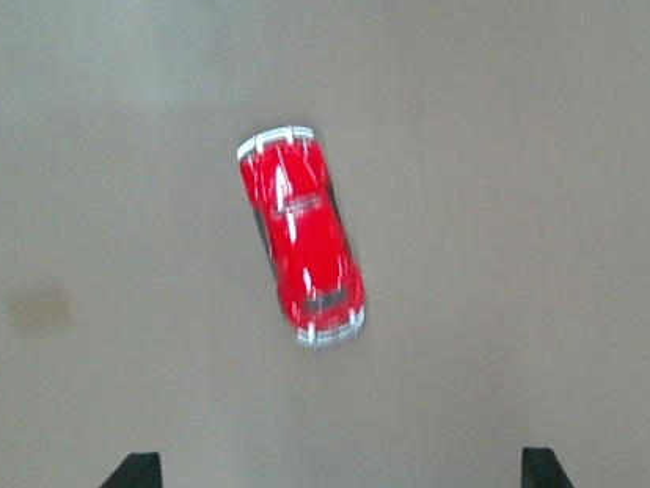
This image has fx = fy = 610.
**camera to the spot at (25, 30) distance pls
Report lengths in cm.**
Approximately 33.0cm.

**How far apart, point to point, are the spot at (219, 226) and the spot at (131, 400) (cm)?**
Approximately 10.7cm.

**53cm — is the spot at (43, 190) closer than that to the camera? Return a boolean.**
True

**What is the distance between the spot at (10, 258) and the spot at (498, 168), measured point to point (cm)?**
Approximately 27.4cm.

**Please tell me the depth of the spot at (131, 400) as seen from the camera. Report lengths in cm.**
Approximately 34.5cm.

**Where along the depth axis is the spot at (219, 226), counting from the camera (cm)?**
Approximately 34.5cm.

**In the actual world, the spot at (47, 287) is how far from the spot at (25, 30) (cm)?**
Approximately 13.6cm.

